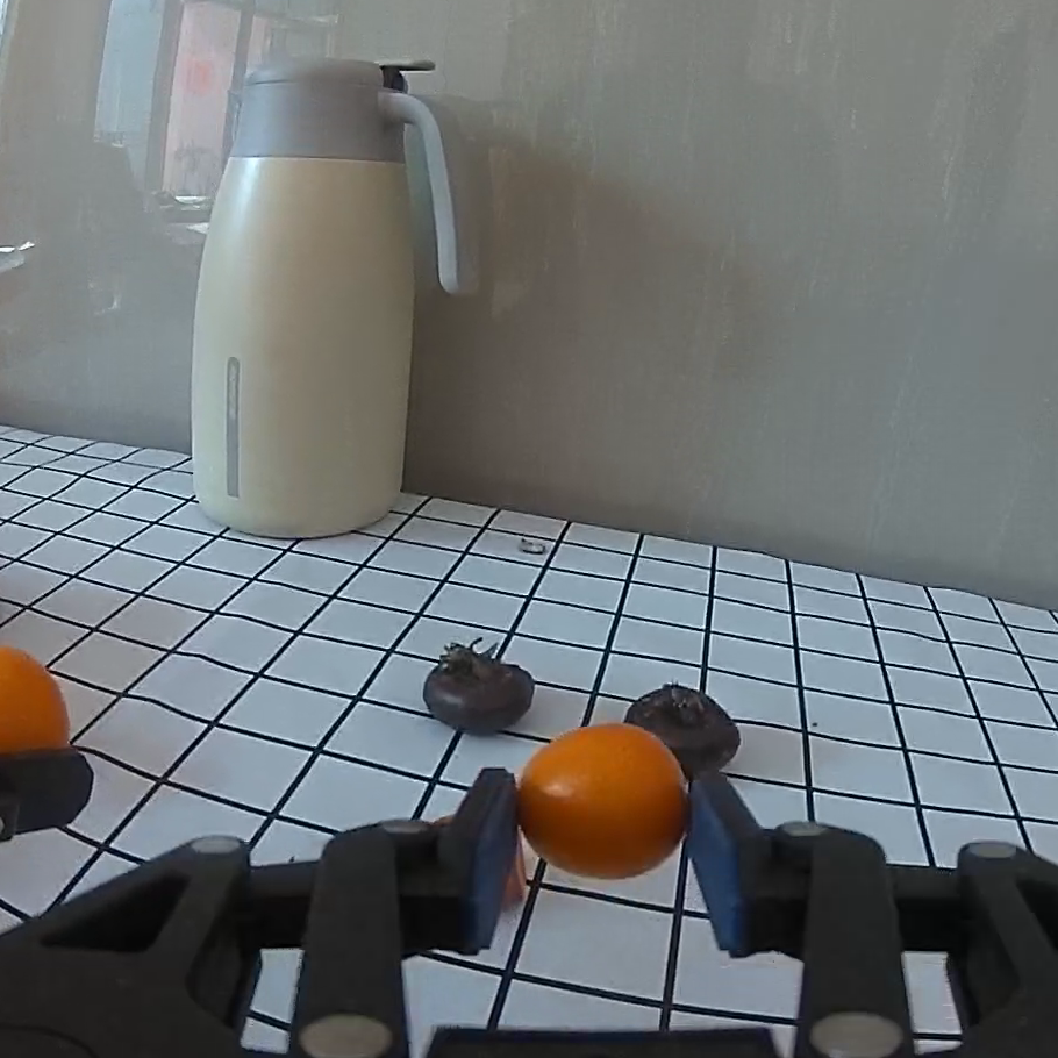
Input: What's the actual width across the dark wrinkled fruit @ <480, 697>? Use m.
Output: 0.041 metres
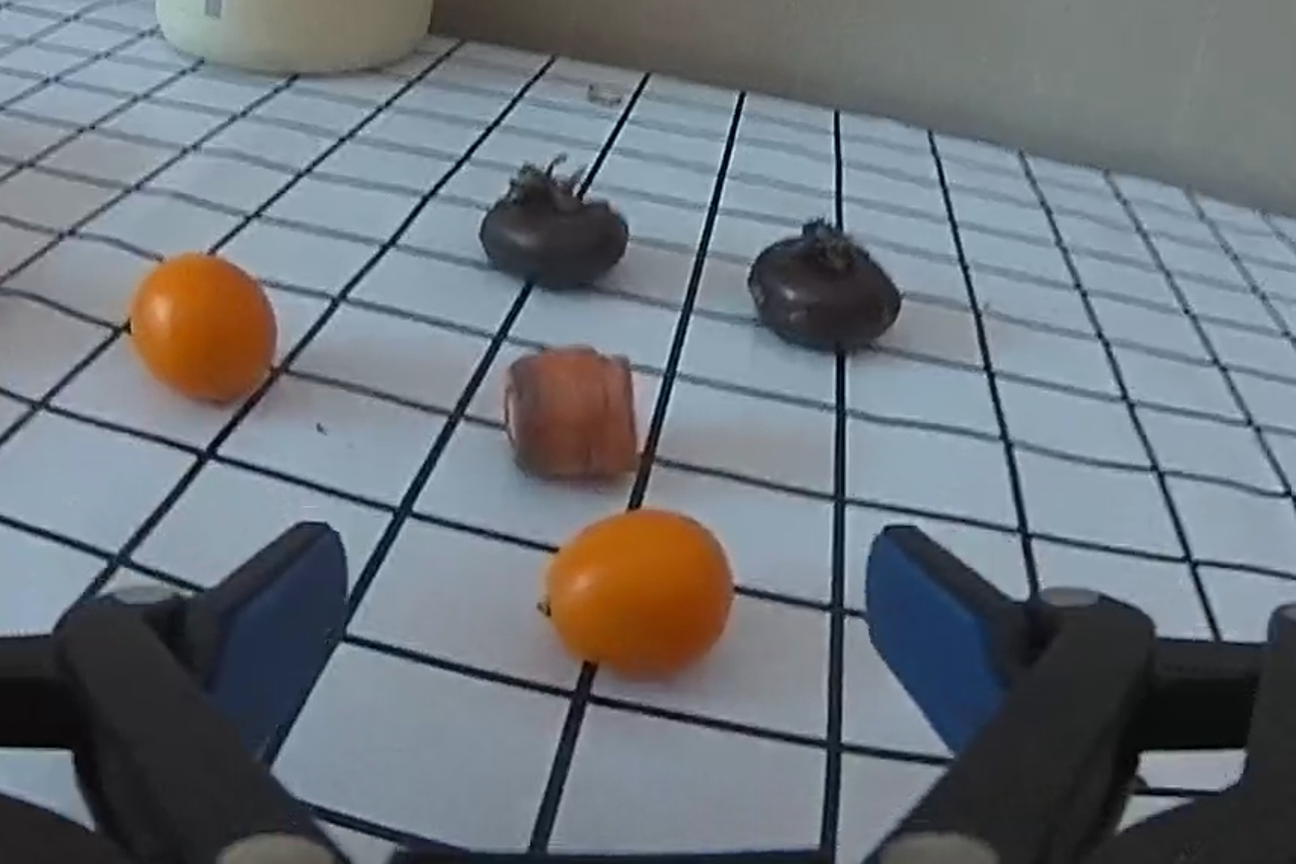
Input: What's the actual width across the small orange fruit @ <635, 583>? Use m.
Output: 0.034 metres
